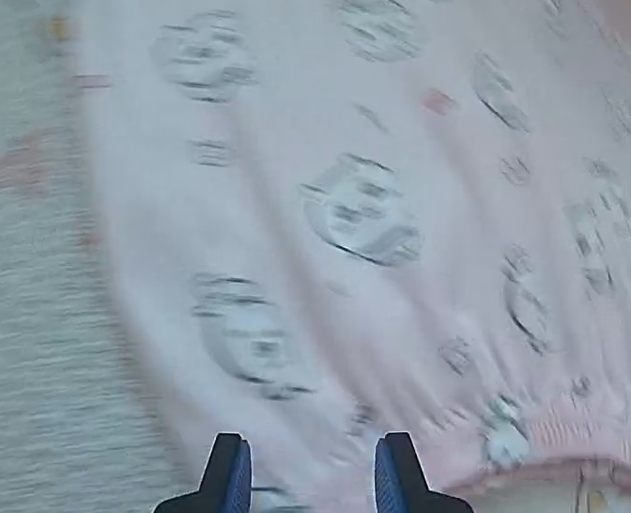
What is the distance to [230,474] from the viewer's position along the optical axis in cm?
10.0

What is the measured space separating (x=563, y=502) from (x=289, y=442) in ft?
0.41

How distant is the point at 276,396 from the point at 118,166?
0.301 feet

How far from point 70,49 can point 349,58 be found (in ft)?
0.40

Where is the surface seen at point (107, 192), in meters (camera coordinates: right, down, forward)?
(-0.068, -0.022, 0.181)

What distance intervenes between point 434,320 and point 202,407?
0.299 ft

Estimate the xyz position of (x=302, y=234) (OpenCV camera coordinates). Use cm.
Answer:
(-0.4, -0.8, 19.9)

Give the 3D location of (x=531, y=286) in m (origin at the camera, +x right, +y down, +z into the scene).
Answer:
(0.095, 0.012, 0.241)

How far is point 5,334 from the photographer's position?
153 millimetres

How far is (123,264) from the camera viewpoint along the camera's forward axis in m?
0.17

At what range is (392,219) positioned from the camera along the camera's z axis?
8.60 inches

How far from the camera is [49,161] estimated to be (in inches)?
7.07

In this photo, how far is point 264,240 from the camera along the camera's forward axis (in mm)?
193

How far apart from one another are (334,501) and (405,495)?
79mm

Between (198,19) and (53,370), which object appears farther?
(198,19)

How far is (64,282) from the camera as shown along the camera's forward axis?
166 millimetres

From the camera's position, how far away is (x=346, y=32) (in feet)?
0.85

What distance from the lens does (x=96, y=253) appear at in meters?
0.17

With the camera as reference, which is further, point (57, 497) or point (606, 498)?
point (606, 498)

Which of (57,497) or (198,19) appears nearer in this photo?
(57,497)

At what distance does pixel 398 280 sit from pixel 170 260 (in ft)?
0.27
